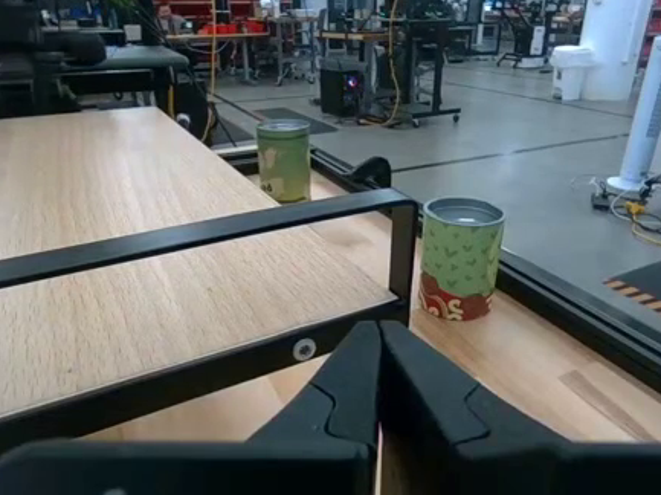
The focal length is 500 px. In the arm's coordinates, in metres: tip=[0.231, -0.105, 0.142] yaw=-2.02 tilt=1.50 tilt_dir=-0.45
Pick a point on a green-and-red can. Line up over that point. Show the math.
Green-and-red can: at (463, 258)
Spot straight below the gripper: below the image
Offset right in the image ~ 0.086 m
Offset up in the image ~ 0.255 m
Image right, in the arm's axes = (cos(yaw), sin(yaw)) = (cos(-2.02), sin(-2.02)) = (-0.434, -0.901)
Image up, in the arm's axes = (-sin(yaw), cos(yaw)) = (0.901, -0.434)
Move = offset right * image right + offset up * image up = 0.086 * (-0.434, -0.901) + 0.255 * (0.901, -0.434) = (0.192, -0.188) m
Goal = tip + move = (0.231, -0.105) + (0.192, -0.188) = (0.423, -0.293) m
Length of the move = sqrt(0.192**2 + (-0.188)**2) = 0.269 m
Lined up before moving (within 0.02 m)? 0.269 >= 0.02, so no
